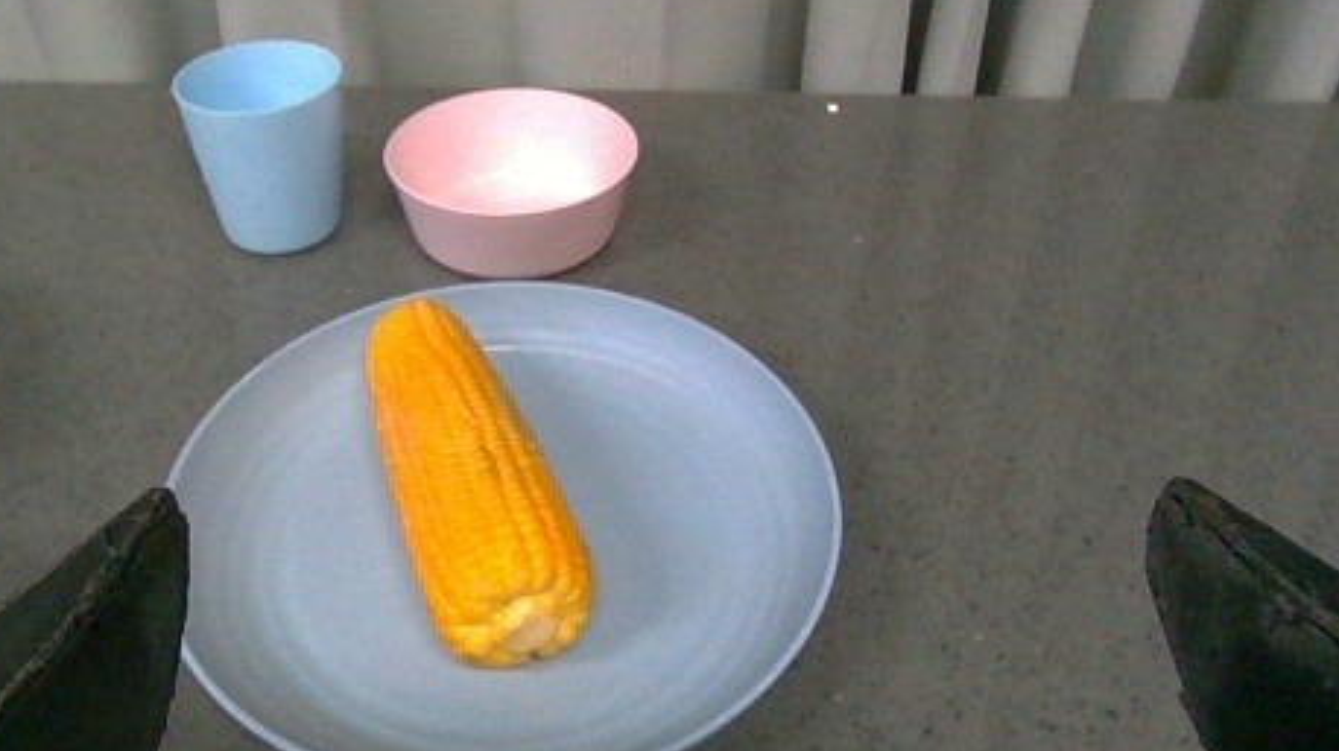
> Work out whether the corn or the plate is the more distant one.
the plate
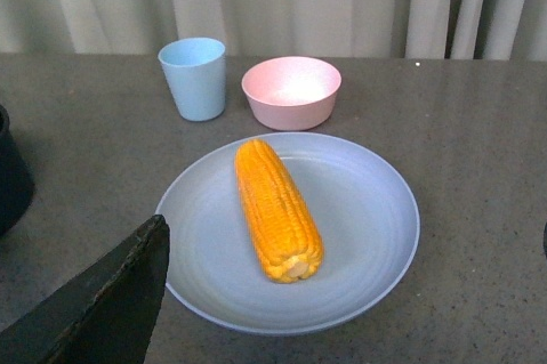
> Work out whether the corn or the plate is the more distant one.
the plate
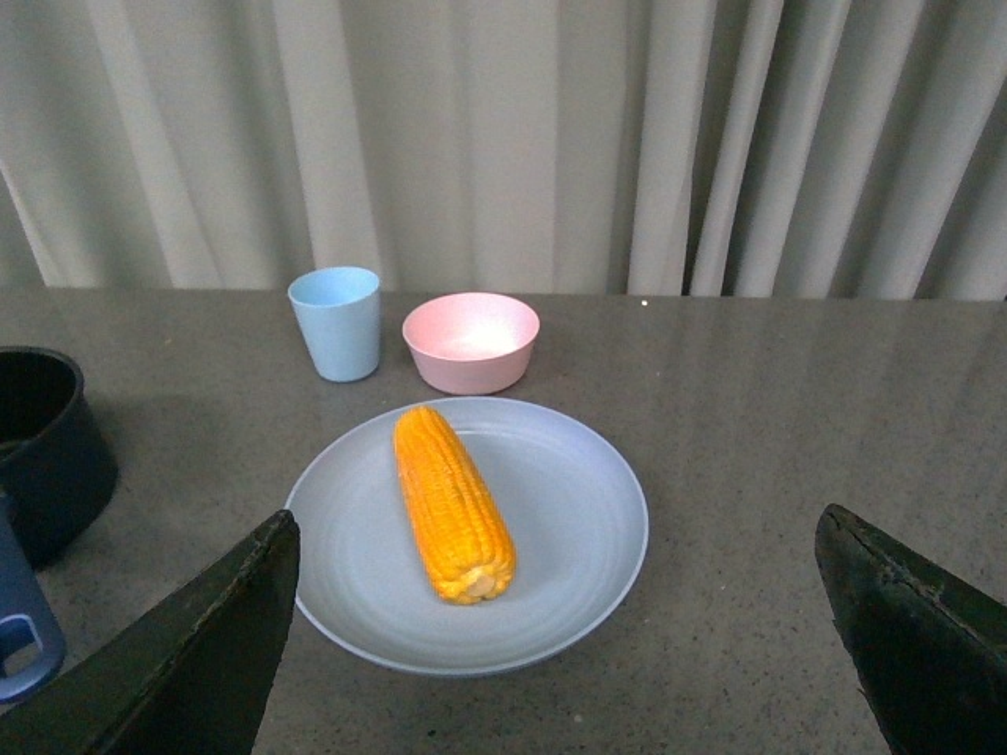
> Work out whether the plate or the corn is the more distant one.
the plate
